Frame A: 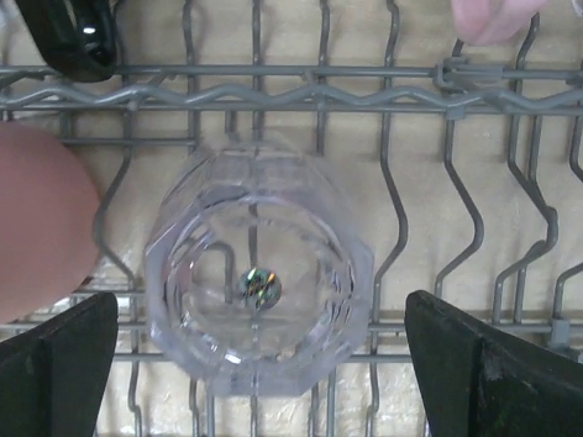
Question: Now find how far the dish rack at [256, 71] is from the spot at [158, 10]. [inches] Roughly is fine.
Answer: 2

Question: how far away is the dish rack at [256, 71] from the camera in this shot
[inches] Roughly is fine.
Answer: 9

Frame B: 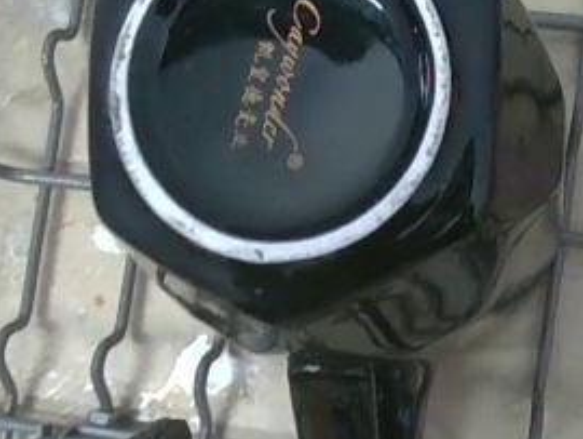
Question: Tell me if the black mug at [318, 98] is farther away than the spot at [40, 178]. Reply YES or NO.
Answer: NO.

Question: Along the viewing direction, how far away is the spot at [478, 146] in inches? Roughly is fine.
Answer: 4

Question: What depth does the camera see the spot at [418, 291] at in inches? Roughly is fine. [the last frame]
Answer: 5

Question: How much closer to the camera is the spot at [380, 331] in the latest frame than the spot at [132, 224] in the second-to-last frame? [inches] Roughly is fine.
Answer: 4

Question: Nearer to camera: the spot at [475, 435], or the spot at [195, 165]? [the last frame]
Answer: spot at [195, 165]

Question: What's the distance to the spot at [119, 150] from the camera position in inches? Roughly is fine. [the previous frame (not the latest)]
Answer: 9

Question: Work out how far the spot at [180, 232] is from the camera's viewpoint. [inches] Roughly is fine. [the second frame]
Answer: 5

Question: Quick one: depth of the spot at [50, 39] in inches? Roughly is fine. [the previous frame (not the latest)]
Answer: 6

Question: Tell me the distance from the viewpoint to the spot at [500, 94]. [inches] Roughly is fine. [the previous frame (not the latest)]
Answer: 8

